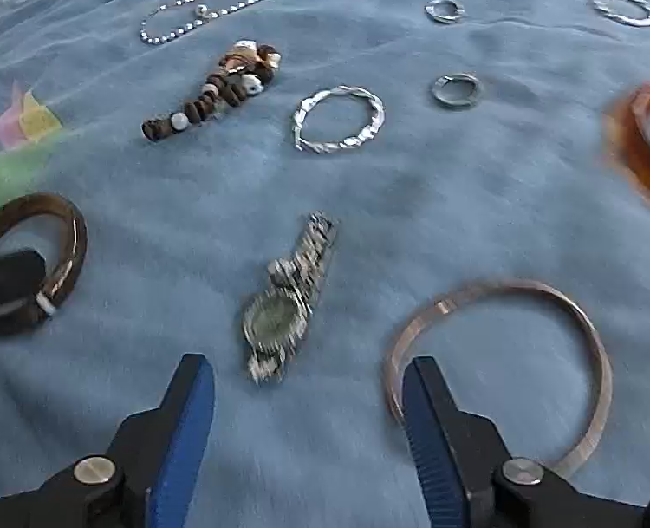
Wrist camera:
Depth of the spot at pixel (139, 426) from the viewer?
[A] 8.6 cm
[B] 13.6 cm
A
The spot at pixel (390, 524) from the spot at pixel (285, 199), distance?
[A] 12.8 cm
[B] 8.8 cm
A
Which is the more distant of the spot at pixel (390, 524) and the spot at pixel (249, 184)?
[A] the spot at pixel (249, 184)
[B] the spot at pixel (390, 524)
A
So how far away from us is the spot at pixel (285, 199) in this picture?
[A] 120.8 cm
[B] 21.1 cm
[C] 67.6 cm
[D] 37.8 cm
B
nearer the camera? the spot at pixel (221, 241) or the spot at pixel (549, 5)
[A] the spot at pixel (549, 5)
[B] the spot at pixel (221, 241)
B
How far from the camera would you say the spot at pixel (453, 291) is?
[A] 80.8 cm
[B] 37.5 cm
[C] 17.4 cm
C
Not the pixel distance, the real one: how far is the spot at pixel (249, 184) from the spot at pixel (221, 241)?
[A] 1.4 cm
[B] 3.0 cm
B
